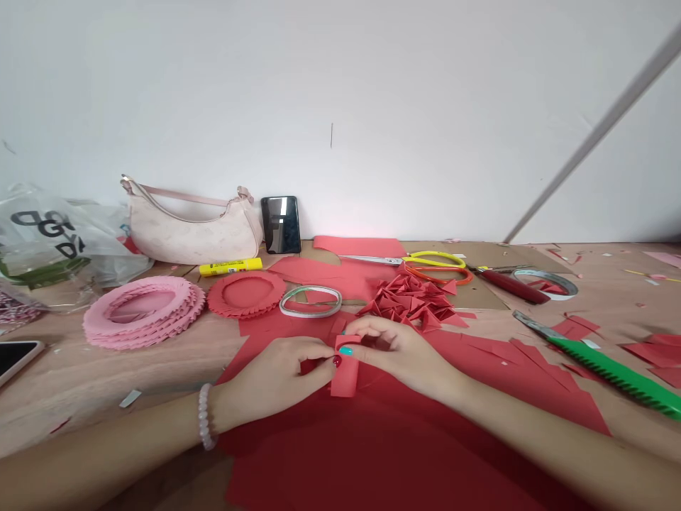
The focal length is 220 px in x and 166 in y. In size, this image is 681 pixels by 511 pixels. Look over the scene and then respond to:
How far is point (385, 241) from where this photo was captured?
0.556 metres

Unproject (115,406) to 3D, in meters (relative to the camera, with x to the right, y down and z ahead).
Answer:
(-0.227, 0.204, 0.194)

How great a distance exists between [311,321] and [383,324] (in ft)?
0.374

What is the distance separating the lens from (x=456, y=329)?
0.337 m

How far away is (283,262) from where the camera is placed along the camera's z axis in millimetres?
449

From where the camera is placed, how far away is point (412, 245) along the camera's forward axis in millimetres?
543

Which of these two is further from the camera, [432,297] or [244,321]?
[432,297]

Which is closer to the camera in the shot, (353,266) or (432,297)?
(432,297)

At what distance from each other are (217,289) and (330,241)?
286mm

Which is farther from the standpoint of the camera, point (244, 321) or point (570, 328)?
point (570, 328)

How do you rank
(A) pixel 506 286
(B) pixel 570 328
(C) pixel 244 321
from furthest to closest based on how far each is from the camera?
(A) pixel 506 286 > (B) pixel 570 328 > (C) pixel 244 321

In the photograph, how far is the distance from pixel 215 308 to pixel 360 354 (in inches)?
8.57

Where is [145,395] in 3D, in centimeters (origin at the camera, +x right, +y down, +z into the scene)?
(-20.6, 19.7, 20.7)

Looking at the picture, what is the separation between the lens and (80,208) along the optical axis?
291 millimetres

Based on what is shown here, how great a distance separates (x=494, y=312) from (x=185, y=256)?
53.8 centimetres

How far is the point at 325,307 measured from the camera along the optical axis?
347mm

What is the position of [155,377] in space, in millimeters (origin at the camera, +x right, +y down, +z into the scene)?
(-210, 186, 224)

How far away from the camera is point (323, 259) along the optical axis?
0.463 m

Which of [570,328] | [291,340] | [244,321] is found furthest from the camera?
[570,328]

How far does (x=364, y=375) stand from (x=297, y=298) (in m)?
0.162

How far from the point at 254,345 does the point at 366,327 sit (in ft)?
0.485

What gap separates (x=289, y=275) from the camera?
0.411 meters

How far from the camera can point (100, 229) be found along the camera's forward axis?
31.0 cm
